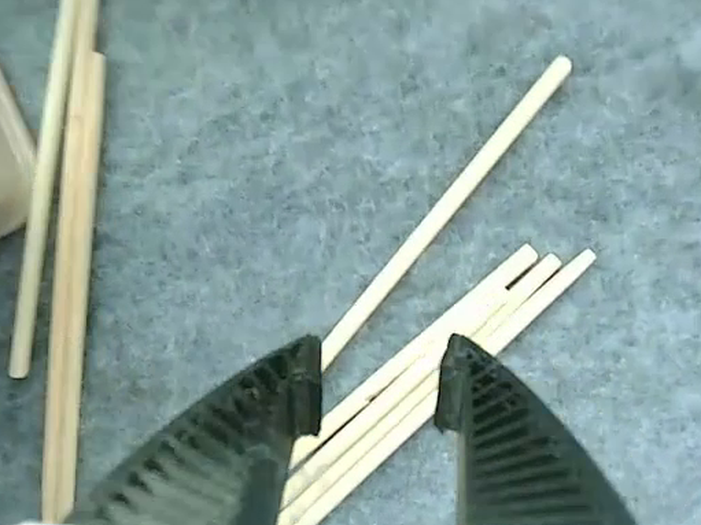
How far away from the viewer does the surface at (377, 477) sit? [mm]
Roughly 195 mm.
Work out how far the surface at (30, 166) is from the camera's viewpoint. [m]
The depth is 0.200 m.
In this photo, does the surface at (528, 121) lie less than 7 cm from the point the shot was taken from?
No.
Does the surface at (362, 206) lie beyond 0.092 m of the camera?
Yes.
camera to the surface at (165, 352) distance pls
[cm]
Around 20.1 cm.
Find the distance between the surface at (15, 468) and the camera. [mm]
I'd estimate 214 mm.
